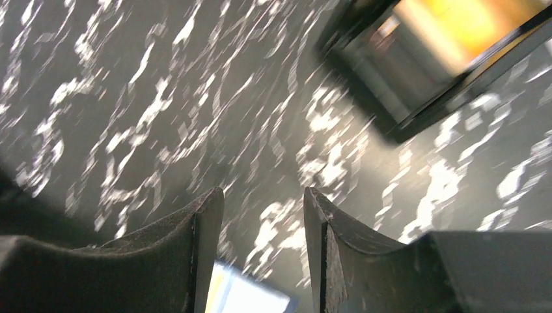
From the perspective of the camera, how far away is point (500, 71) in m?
0.190

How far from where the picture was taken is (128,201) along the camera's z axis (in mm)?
344

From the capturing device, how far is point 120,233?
1.139 feet

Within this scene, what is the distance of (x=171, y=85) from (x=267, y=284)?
9.88 inches

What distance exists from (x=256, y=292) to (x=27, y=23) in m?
0.461

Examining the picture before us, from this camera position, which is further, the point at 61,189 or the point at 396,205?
the point at 61,189

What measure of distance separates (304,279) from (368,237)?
9.43 inches

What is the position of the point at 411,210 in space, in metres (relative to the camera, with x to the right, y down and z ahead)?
(0.131, 0.049, 0.273)

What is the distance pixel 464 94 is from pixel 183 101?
274mm

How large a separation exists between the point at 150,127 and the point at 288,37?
0.191 metres

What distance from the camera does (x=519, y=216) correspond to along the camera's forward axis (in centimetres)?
25.2

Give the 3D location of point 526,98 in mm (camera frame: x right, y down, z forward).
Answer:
(225, -55, 251)

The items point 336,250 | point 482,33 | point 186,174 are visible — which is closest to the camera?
point 336,250

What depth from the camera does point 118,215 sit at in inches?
13.70

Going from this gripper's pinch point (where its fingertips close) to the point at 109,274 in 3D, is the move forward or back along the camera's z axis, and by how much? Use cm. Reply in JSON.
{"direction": "back", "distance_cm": 10.1}

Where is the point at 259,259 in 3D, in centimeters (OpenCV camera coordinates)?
(-1.9, 10.8, 30.7)

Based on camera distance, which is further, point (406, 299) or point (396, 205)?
point (396, 205)

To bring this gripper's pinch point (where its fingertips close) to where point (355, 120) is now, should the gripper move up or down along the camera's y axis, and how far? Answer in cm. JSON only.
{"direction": "up", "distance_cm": 5.6}

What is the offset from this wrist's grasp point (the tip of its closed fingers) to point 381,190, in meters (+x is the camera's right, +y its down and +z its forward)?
(0.112, 0.013, 0.130)

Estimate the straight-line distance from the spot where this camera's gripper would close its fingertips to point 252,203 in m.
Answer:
0.164

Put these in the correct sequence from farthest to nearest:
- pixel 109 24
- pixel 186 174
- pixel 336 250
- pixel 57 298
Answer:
pixel 109 24
pixel 186 174
pixel 336 250
pixel 57 298

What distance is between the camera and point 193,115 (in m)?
0.325

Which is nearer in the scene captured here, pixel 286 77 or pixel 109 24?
pixel 286 77

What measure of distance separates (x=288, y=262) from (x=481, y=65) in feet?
0.835

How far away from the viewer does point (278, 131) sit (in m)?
0.303

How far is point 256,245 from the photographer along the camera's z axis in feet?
1.009

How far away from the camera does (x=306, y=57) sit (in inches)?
11.65
